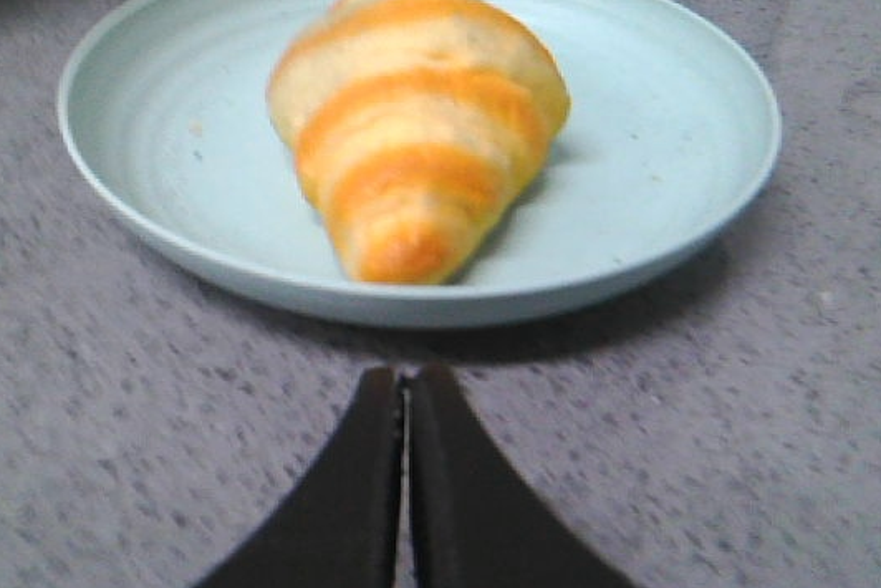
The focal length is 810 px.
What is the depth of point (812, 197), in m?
0.24
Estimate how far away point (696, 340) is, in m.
0.19
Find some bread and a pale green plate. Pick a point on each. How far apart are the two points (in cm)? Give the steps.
Bread: pixel (419, 105), depth ≈ 19.8 cm
Pale green plate: pixel (666, 148), depth ≈ 25.3 cm
Difference across the image ≈ 7.7 cm
Depth difference = 25.3 - 19.8 = 5.5 cm
Straight-line distance = √(difference across the image² + depth difference²) = √(7.7² + 5.5²) = 9.5 cm
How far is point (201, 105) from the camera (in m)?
0.26
